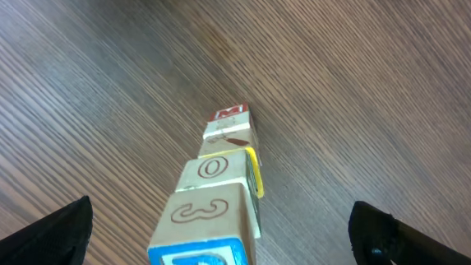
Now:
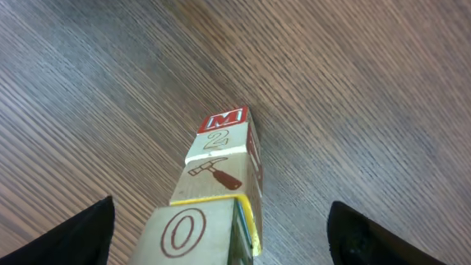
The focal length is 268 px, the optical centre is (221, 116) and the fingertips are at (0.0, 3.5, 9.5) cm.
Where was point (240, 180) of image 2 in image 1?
[247, 141]
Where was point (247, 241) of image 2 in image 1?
[254, 183]
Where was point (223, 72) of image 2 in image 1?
[227, 76]
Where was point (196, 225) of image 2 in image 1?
[221, 163]
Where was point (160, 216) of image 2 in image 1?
[194, 163]
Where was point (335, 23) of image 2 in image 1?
[311, 37]
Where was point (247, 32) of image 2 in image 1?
[246, 44]
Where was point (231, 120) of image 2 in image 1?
[234, 111]
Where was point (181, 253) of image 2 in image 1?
[214, 175]
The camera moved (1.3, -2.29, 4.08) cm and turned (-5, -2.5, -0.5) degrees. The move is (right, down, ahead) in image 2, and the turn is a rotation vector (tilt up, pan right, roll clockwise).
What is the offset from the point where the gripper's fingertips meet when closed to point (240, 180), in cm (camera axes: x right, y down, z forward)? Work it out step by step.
Same point in image 1: (247, 141)
Lens distortion: small
With the camera's turn undone = (247, 141) rotated by (5, 2.5, 0.5) degrees = (259, 118)
Disparity in y = 118 - 180 = -62 px
Pixels from centre = 118 - 116 = 2 px
Depth = (focal length * move down - pixels from centre * move ahead) / disparity = (268 * (-2.29) - 2 * 4.08) / (-62) = (-613.72 - 8.16) / (-62) = -621.88 / (-62) = 10.0 cm
Right of the camera = (x - centre x) * depth / focal length = (240 - 221) * 10.0 / 268 = 0.7 cm
Down from the camera = (y - centre y) * depth / focal length = (180 - 116) * 10.0 / 268 = 2.4 cm
Offset = (right, down, depth) - fingertips = (0.7, 2.4, 10.0) - (0.0, 3.5, 9.5) = (0.7, -1.1, 0.5) cm
Would the fingertips close on that exact spot? maybe
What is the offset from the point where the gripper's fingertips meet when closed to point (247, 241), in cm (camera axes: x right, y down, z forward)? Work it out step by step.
Same point in image 1: (254, 183)
Lens distortion: small
With the camera's turn undone = (254, 183) rotated by (5, 2.5, 0.5) degrees = (265, 159)
Disparity in y = 159 - 241 = -82 px
Pixels from centre = 159 - 116 = 43 px
Depth = (focal length * move down - pixels from centre * move ahead) / disparity = (268 * (-2.29) - 43 * 4.08) / (-82) = (-613.72 - 175.44) / (-82) = -789.16 / (-82) = 9.6 cm
Right of the camera = (x - centre x) * depth / focal length = (247 - 221) * 9.6 / 268 = 0.9 cm
Down from the camera = (y - centre y) * depth / focal length = (241 - 116) * 9.6 / 268 = 4.5 cm
Offset = (right, down, depth) - fingertips = (0.9, 4.5, 9.6) - (0.0, 3.5, 9.5) = (0.9, 1.0, 0.1) cm
Would the fingertips close on that exact spot? maybe
